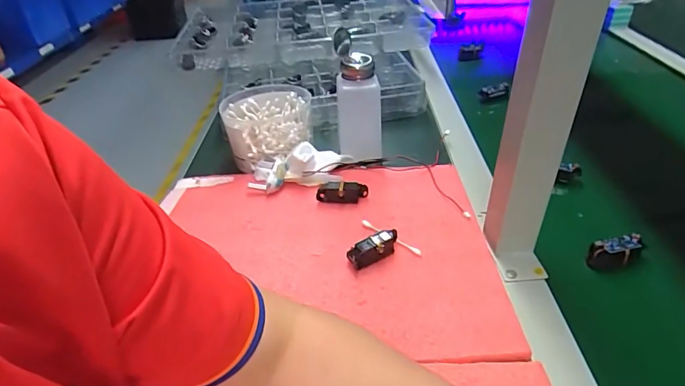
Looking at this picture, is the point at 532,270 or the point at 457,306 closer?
the point at 457,306

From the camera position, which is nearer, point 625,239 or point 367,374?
point 367,374

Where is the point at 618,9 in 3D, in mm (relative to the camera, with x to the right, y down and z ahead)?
(560, -371, 885)

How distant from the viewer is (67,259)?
18.0 cm

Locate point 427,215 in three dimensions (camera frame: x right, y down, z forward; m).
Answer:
(0.090, 0.024, 0.462)

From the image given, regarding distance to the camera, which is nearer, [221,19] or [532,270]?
[532,270]

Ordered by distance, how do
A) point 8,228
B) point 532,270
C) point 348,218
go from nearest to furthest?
1. point 8,228
2. point 532,270
3. point 348,218

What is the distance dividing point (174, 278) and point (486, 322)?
24.4 centimetres

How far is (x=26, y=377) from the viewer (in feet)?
0.56

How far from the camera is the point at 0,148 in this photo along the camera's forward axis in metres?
0.17

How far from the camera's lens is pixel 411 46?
2.442 ft

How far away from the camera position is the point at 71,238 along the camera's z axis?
18.2cm

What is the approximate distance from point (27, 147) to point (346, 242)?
297 millimetres

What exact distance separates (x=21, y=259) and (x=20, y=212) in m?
0.02

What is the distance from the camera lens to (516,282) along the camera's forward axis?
395 millimetres

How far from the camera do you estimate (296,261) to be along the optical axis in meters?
0.42

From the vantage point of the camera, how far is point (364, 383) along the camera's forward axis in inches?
10.09

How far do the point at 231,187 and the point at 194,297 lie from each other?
0.982 feet

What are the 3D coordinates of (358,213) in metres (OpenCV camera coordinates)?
(0.017, 0.022, 0.471)

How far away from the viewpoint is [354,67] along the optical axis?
511 millimetres

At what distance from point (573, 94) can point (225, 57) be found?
57.1 centimetres

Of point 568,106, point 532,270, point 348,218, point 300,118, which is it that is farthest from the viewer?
point 300,118

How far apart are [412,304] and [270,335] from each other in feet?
0.47
